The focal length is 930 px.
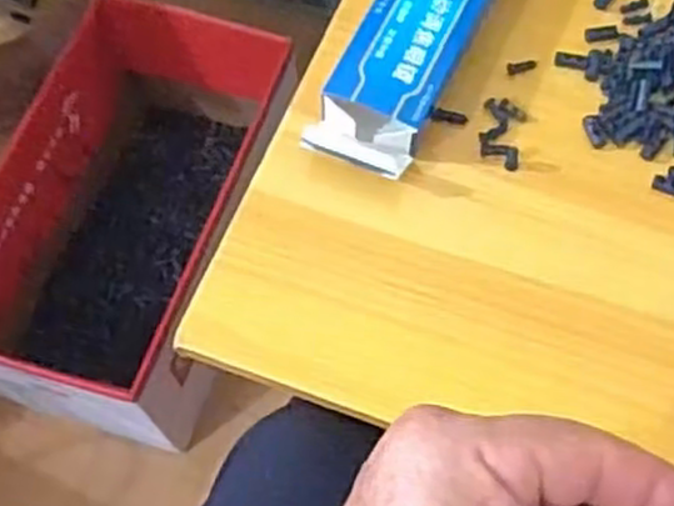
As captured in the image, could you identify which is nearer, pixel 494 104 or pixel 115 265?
pixel 494 104

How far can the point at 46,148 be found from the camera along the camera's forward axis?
914mm

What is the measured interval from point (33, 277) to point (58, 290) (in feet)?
0.118

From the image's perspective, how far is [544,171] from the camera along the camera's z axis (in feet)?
1.609

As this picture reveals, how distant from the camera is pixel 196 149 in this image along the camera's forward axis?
1.023 metres

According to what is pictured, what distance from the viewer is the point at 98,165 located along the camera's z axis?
985 millimetres

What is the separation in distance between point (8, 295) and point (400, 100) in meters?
0.574

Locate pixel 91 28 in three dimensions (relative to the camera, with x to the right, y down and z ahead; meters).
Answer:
(-0.238, -0.220, 0.921)

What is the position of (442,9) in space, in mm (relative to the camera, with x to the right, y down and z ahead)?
(57, -132, 499)

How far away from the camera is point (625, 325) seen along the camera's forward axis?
446mm

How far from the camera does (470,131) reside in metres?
0.502

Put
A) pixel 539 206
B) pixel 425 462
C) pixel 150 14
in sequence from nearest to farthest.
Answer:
pixel 425 462 → pixel 539 206 → pixel 150 14

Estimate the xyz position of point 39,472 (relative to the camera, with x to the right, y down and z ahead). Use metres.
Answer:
(-0.299, 0.222, 0.966)

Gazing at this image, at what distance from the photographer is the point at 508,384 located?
429 millimetres

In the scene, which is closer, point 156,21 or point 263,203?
point 263,203

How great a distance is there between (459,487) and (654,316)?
0.883 feet

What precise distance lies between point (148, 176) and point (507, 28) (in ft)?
1.854

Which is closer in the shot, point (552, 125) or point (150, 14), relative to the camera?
point (552, 125)

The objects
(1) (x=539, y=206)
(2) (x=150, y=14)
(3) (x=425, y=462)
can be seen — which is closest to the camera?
(3) (x=425, y=462)

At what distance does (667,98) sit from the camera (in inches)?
19.58

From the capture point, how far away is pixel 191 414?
2.925 feet

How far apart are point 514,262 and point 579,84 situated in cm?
11.3

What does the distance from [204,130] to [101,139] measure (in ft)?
0.353
